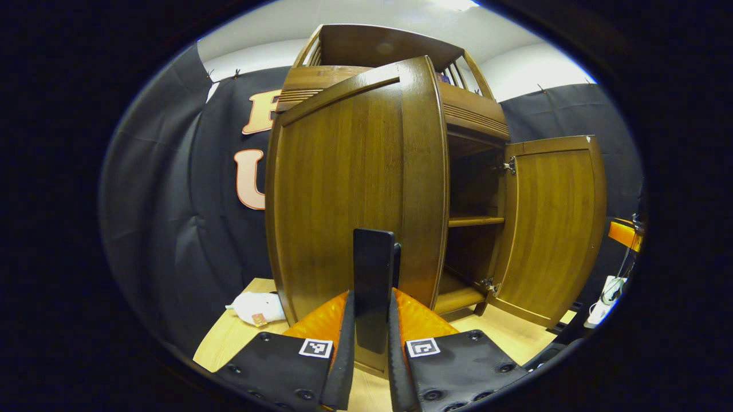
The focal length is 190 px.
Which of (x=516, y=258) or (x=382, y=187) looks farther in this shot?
(x=516, y=258)

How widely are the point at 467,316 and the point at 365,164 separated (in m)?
0.63

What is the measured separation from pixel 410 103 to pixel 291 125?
0.682 ft

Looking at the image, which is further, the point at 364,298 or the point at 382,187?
the point at 382,187

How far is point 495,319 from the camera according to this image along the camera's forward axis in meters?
0.39

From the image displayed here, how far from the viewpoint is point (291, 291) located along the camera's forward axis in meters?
0.28

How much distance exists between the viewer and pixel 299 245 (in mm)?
249

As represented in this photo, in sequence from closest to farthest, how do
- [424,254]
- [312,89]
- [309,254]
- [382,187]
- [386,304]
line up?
[386,304], [424,254], [382,187], [309,254], [312,89]

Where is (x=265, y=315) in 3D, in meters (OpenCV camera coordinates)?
(-0.294, 0.349, 0.389)

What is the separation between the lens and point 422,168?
0.14 metres

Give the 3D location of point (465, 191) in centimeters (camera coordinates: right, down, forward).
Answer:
(34.9, -7.0, 58.2)

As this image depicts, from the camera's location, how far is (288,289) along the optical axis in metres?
0.28

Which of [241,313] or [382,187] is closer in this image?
[382,187]

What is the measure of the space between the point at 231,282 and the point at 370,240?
1065 mm

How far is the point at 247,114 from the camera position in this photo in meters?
0.67

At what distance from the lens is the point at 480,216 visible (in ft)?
1.49

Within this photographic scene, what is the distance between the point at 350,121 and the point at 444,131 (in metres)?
0.11

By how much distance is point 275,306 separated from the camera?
42.8cm

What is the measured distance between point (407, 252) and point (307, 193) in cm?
15.2

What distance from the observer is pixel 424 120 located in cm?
12.9

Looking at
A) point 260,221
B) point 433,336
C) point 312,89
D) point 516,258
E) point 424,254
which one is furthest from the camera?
point 260,221

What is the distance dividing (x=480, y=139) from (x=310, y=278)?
1.592ft

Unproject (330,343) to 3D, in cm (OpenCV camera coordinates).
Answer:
(-1.7, 7.0, 6.2)
